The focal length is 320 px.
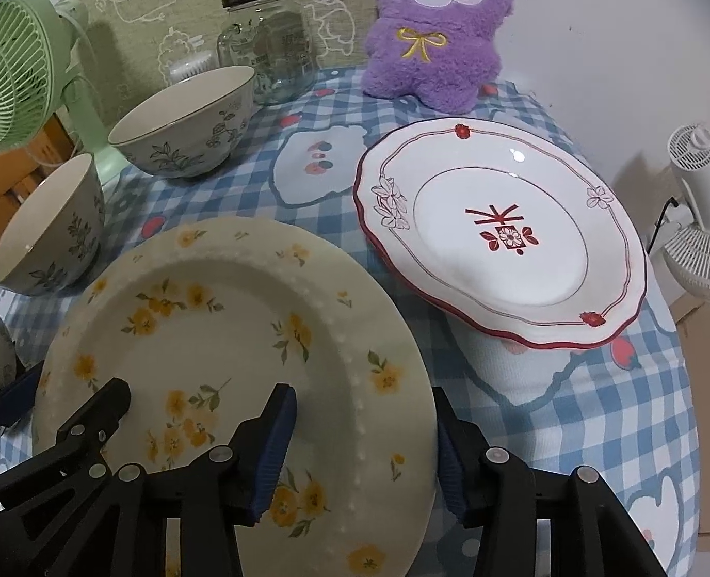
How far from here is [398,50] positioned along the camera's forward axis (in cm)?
23.2

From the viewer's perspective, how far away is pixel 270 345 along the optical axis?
132 millimetres

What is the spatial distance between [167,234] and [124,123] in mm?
148

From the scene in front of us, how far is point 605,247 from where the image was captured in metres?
0.15

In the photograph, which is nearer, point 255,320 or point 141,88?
point 255,320

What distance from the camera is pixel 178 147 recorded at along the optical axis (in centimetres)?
17.4

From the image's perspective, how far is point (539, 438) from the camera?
11.3 centimetres

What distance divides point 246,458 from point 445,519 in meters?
0.09

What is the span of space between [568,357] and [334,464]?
0.13m

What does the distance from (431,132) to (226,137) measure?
0.14m

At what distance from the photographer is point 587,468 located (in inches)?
2.29

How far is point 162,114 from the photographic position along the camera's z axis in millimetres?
216

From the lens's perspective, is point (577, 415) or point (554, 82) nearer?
point (577, 415)

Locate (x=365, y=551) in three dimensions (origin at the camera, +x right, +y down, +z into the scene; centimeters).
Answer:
(0.3, 7.6, 6.9)

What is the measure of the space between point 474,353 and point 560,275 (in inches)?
2.96

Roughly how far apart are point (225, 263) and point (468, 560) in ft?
0.56

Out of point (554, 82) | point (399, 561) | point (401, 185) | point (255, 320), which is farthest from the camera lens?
point (554, 82)

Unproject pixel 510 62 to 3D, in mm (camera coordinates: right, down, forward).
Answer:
(202, -305, 306)

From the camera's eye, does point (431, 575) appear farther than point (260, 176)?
No

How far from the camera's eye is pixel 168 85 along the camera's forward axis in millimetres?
327

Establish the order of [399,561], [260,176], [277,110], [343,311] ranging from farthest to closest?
1. [277,110]
2. [260,176]
3. [343,311]
4. [399,561]

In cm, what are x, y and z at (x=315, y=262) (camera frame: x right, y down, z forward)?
(-1.6, -1.1, 12.8)

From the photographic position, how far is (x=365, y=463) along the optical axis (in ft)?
0.28
